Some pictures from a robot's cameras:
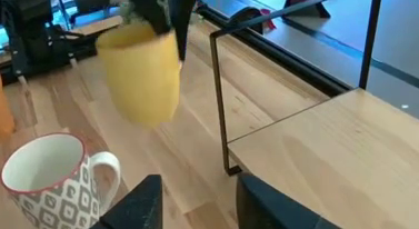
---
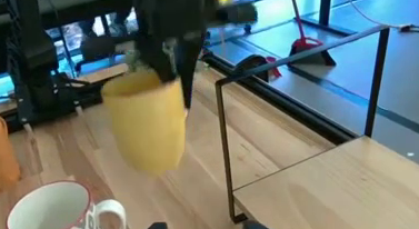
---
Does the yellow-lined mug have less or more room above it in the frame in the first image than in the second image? less
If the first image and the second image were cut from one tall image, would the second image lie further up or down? up
